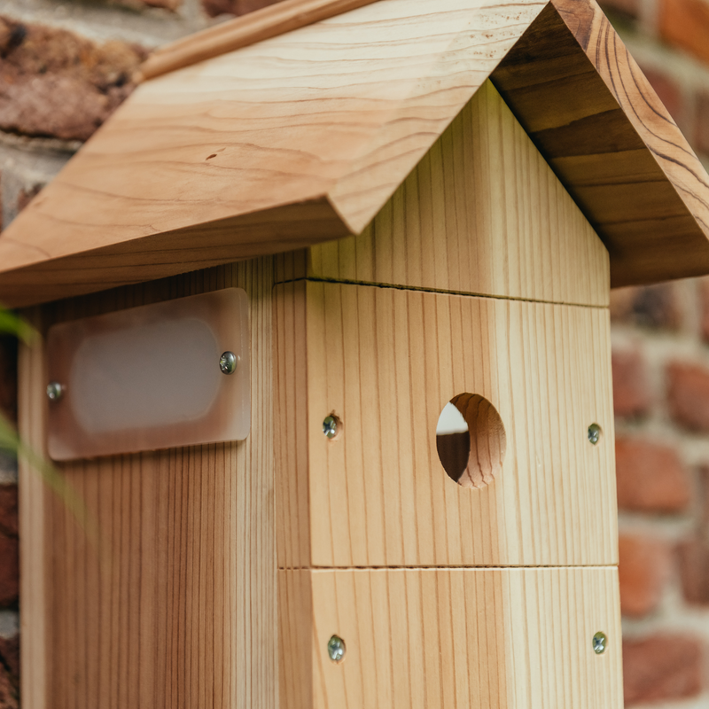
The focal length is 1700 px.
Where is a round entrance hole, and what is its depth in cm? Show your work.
Location: (471, 440)
Edge pixels: (465, 393), (477, 487)
Size in pixels = √((477 - 465)² + (487 - 393)²) = 95 px
Actual size ≈ 3.6 cm
Depth = focal length · actual size / size in pixels = 1700 · 3.6 / 95 = 64.4 cm
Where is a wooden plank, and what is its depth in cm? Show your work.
Location: (403, 409)
Edge pixels: (281, 404), (613, 457)
Size in pixels = √((613 - 281)² + (457 - 404)²) = 336 px
Actual size ≈ 12.1 cm
Depth = focal length · actual size / size in pixels = 1700 · 12.1 / 336 = 61.2 cm
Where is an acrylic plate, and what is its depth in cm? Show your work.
Location: (150, 377)
Edge pixels: (49, 409), (247, 346)
Size in pixels = √((247 - 49)² + (409 - 346)²) = 208 px
Actual size ≈ 7.8 cm
Depth = focal length · actual size / size in pixels = 1700 · 7.8 / 208 = 63.8 cm
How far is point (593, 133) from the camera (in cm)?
63.5
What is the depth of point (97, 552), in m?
0.655
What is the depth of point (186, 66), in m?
0.694
